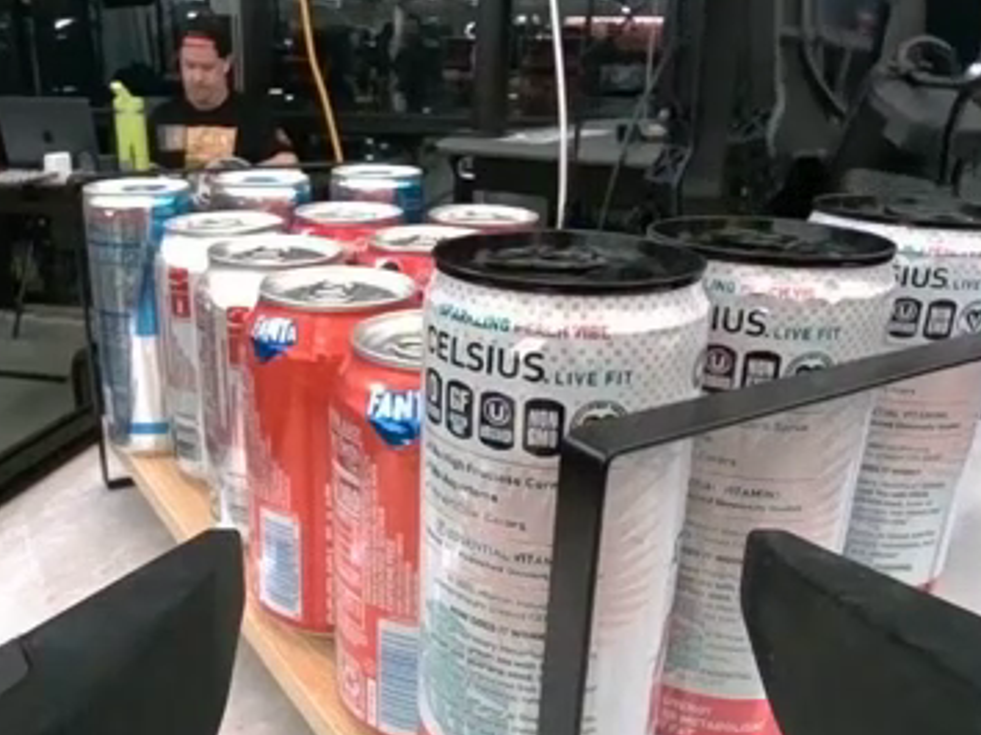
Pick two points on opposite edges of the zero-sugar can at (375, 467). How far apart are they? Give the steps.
Real size ≈ 12.2 cm
Edges: (375, 319), (375, 730)
Size in the image = 730 - 319 = 411 px
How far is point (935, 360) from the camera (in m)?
0.189
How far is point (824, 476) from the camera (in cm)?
20.0
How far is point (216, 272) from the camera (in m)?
0.337
